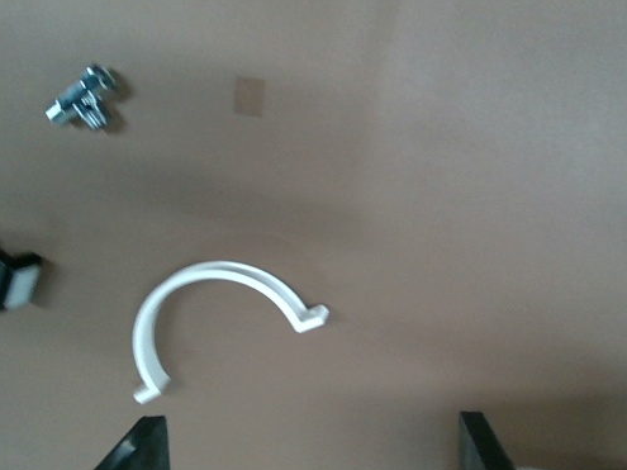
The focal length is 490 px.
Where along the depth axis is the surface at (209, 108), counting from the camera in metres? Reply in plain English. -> The surface at (209, 108) is at a depth of 0.404 metres.
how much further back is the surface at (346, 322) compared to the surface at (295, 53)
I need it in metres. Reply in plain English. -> Along the depth axis, the surface at (346, 322) lies beyond the surface at (295, 53) by 0.061 metres.
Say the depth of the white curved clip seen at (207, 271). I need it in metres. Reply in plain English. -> Seen from the camera, the white curved clip seen at (207, 271) lies at a depth of 0.433 metres.
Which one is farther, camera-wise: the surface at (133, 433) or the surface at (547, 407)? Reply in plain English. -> Measured from the camera, the farther of the surface at (133, 433) and the surface at (547, 407) is the surface at (547, 407).
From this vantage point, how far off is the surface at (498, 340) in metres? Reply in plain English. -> The depth of the surface at (498, 340) is 0.433 metres.
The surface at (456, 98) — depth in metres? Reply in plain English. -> The picture puts the surface at (456, 98) at a depth of 0.379 metres.
